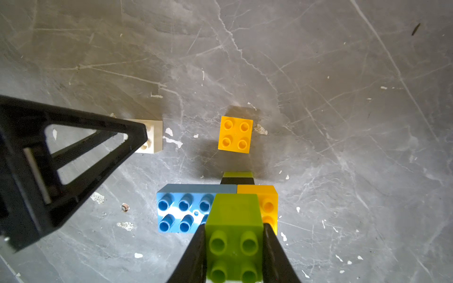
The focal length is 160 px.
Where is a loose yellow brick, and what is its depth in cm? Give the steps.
Position in the image: (235, 135)
Opposite edges: (233, 151), (237, 118)
Size in the image = sqrt((237 - 233)**2 + (151 - 118)**2) = 33 px
Real size ~ 2.8 cm
Distance from the camera = focal length * real size / size in the image = 160 * 2.8 / 33 = 13.6 cm
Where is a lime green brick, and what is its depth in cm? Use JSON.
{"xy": [234, 215], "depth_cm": 8.5}
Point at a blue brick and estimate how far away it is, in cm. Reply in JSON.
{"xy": [181, 208], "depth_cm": 11.7}
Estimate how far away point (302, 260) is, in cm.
17.6
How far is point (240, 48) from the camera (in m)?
0.151
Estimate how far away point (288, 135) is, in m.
0.160
